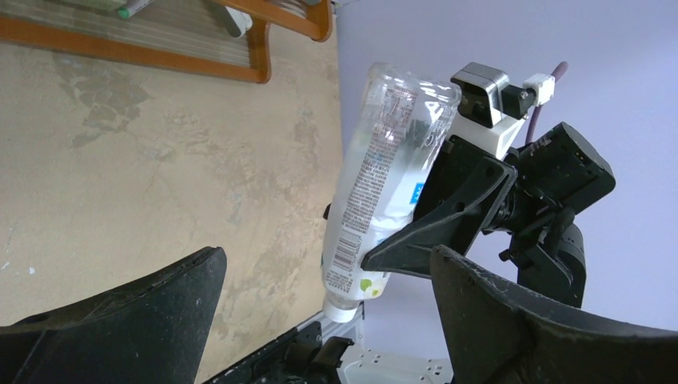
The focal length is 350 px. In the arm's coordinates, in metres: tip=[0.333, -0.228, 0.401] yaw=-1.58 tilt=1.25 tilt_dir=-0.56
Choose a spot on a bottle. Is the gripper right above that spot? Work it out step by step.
Bottle: pixel (384, 175)
Where the gripper would land: (16, 235)
Error right in the picture ≈ 0.080 m
Error up in the picture ≈ 0.045 m
Picture right, in the arm's axes = (cos(yaw), sin(yaw)) = (cos(-1.58), sin(-1.58)) = (-0.009, -1.000)
Picture up, in the arm's axes = (-sin(yaw), cos(yaw)) = (1.000, -0.009)
Move = error right · picture right + error up · picture up = 0.080 · (-0.009, -1.000) + 0.045 · (1.000, -0.009) = (0.044, -0.080) m
Goal = tip + move = (0.333, -0.228) + (0.044, -0.080) = (0.377, -0.308) m
Length of the move = √(0.044² + (-0.080)²) = 0.091 m
Lined up (within 0.02 m)? 0.091 ≥ 0.02, so no
